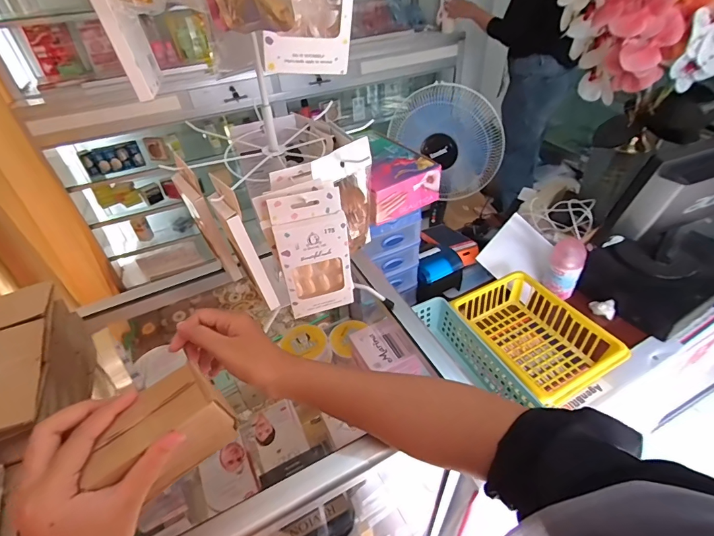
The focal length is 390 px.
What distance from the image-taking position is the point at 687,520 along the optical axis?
233 millimetres

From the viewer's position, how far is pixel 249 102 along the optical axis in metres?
1.62

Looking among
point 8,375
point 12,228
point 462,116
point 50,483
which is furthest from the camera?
point 462,116

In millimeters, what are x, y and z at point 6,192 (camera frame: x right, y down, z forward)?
(-1002, -216, 1101)

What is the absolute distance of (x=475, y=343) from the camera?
695 mm

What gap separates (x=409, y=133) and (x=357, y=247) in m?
1.09

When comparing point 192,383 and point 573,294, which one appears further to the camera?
point 573,294

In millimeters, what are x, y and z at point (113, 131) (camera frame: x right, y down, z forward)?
(-1024, -574, 1624)

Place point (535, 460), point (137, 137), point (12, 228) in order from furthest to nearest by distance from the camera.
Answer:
point (137, 137) → point (12, 228) → point (535, 460)

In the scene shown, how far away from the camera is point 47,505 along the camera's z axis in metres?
0.25

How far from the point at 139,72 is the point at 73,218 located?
143.3cm

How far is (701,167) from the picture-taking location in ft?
2.03

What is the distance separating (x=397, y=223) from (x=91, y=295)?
133.8 centimetres

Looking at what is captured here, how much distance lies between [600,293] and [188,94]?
5.151ft

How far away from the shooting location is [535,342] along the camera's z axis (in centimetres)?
76.3

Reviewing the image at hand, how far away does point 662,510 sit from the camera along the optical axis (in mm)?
241

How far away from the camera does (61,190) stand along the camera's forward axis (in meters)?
1.41

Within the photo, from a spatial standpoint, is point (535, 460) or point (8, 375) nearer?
point (535, 460)

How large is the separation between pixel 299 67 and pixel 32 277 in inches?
45.57

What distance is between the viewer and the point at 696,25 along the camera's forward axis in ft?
2.31

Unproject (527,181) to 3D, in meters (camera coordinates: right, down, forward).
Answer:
(0.900, -0.454, 2.033)

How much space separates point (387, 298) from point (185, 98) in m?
1.43

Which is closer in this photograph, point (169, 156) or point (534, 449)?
point (534, 449)
